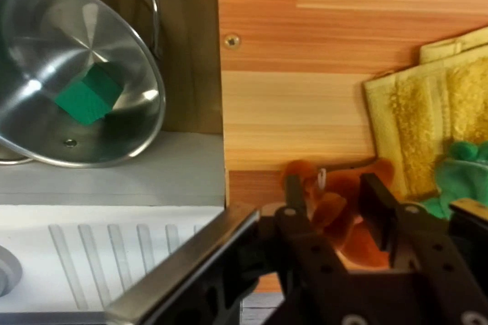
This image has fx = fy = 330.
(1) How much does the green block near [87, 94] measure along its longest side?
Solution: 4.0 centimeters
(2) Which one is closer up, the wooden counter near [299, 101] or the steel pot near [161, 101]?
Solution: The wooden counter
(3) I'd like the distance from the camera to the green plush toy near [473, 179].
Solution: 16.8 centimeters
